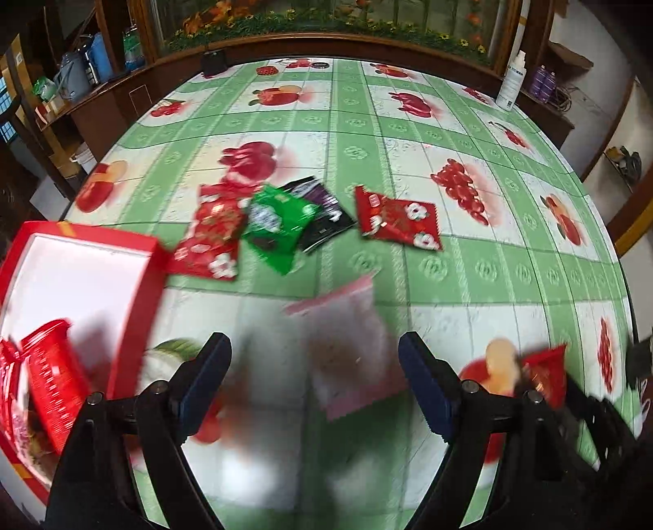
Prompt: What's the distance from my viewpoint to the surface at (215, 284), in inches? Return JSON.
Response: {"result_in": 6.2}

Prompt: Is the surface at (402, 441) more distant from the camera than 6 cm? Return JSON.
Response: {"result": true}

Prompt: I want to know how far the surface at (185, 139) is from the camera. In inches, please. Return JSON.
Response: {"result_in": 9.8}

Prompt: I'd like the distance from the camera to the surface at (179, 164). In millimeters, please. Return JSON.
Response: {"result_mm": 224}

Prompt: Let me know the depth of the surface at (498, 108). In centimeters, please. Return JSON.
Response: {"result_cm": 36.5}

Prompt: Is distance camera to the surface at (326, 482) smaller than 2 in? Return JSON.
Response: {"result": false}

